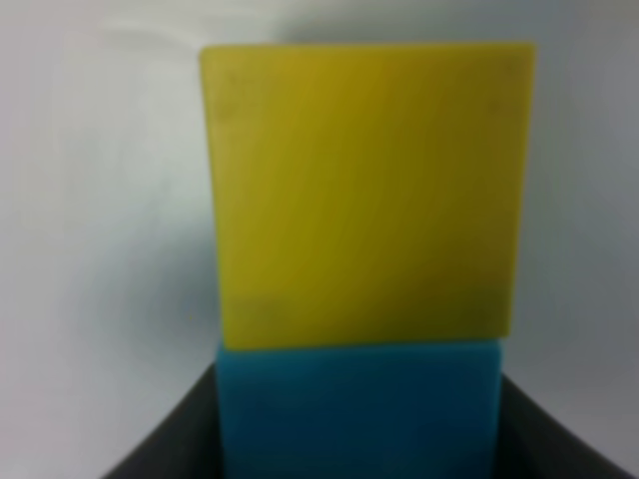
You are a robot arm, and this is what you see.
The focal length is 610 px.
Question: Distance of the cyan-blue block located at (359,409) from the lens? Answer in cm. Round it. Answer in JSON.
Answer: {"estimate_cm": 10}

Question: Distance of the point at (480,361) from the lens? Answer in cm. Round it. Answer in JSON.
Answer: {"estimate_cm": 10}

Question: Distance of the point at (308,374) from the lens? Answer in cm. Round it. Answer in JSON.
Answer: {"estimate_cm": 10}

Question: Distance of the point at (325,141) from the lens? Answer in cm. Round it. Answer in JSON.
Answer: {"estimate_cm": 9}

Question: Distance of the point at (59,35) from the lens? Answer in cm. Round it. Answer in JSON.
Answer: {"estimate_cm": 13}

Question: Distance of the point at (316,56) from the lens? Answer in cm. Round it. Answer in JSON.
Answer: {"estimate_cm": 8}

